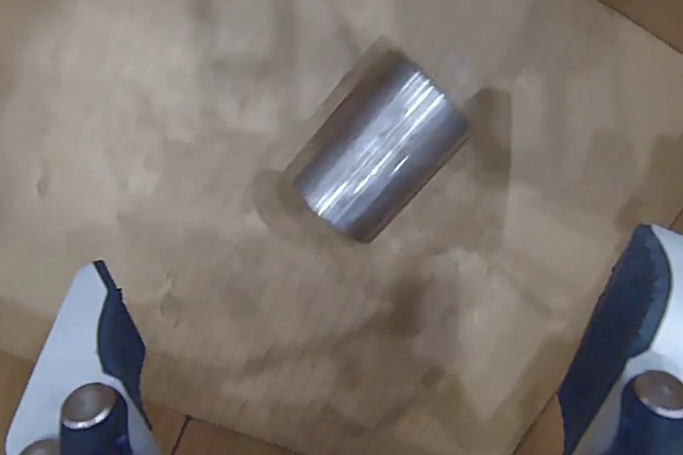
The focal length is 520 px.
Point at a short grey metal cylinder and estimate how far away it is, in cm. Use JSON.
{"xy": [380, 152], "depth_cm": 17.1}
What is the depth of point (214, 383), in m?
0.228
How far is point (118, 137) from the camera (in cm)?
19.3
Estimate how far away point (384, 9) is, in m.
0.184
